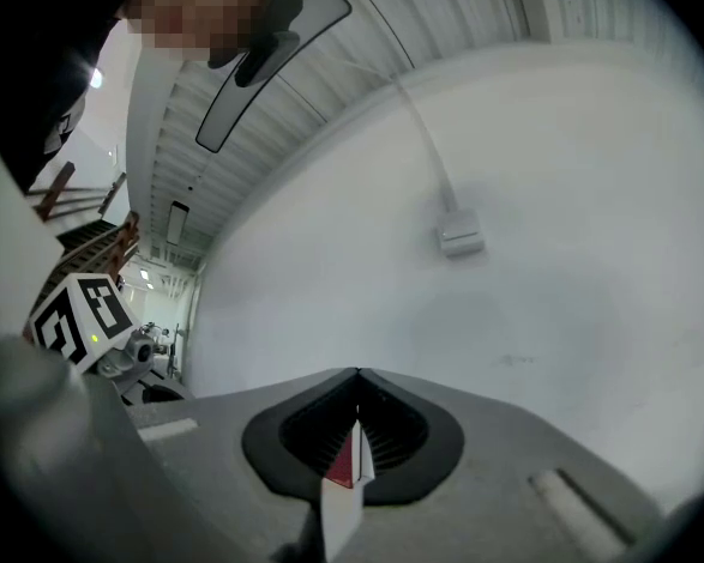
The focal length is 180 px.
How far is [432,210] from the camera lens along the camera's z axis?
1.312ft

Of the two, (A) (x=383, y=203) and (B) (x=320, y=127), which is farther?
(B) (x=320, y=127)

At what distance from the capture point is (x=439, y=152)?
421 mm

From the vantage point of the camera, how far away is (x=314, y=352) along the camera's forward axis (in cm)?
51.2

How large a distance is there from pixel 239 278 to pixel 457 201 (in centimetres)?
120.0

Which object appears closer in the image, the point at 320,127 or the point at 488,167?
the point at 488,167

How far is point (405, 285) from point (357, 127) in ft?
2.731

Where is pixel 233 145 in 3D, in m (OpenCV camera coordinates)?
(-0.967, -1.083, 1.108)

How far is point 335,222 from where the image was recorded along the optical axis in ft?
1.996

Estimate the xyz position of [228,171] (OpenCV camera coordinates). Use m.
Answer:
(-1.136, -0.990, 1.332)

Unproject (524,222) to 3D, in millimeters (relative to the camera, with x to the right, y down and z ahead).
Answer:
(342, -119, 264)

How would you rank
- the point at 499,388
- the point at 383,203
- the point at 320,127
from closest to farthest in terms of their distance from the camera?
1. the point at 499,388
2. the point at 383,203
3. the point at 320,127

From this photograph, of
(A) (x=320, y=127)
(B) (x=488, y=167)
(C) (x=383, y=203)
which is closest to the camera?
(B) (x=488, y=167)

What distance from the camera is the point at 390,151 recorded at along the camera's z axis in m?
0.542

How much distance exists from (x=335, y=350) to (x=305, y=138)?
145.6 cm

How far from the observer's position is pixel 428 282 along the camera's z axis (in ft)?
1.205

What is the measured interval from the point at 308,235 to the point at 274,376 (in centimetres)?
55.3

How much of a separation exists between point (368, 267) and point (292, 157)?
47.06 inches

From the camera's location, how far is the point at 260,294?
2.667 ft

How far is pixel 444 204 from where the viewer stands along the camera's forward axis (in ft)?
1.256

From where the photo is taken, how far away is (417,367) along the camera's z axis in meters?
0.335

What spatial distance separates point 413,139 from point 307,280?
0.602 m

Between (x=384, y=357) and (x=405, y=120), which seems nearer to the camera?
(x=384, y=357)
